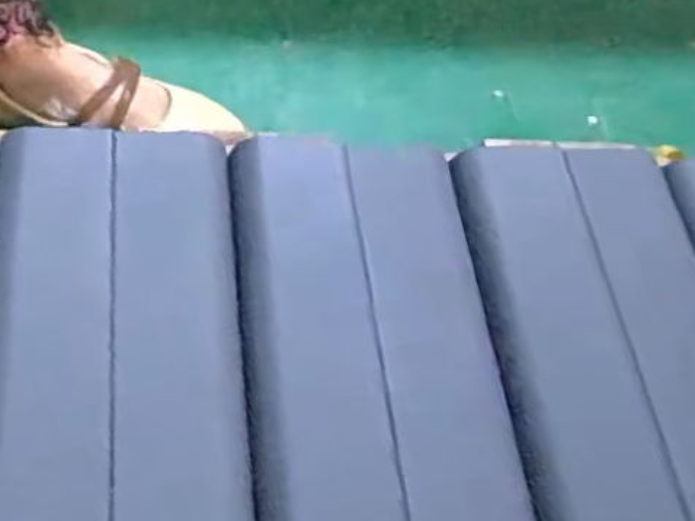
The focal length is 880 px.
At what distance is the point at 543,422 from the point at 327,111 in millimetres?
361

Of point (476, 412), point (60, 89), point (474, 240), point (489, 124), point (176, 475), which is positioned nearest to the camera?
point (176, 475)

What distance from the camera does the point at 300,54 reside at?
0.797 meters

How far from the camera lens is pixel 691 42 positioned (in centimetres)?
98.3

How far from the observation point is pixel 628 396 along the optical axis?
0.516 meters

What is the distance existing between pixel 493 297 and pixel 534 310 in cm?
2.4

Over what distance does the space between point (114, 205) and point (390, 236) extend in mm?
168

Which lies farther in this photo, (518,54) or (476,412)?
(518,54)

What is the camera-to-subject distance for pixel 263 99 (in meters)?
0.771

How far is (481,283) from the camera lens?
55.0cm

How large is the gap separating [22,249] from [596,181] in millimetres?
376

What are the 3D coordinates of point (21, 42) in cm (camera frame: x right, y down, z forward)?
(-23.3, -15.6, 59.6)

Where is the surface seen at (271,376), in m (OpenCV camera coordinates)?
(-0.043, 0.064, 0.489)

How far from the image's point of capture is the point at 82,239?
49.8 centimetres

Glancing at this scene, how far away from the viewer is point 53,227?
1.640 feet

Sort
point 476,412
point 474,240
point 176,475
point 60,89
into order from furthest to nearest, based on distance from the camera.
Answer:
point 60,89 > point 474,240 > point 476,412 > point 176,475

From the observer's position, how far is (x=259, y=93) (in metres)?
0.771

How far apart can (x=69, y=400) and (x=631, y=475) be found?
299mm

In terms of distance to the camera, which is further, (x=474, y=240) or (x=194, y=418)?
(x=474, y=240)

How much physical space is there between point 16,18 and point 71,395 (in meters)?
0.287

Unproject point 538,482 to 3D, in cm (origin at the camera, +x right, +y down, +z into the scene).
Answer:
(9.7, 11.5, 48.7)

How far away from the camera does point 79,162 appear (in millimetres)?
522

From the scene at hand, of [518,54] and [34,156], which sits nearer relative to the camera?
[34,156]
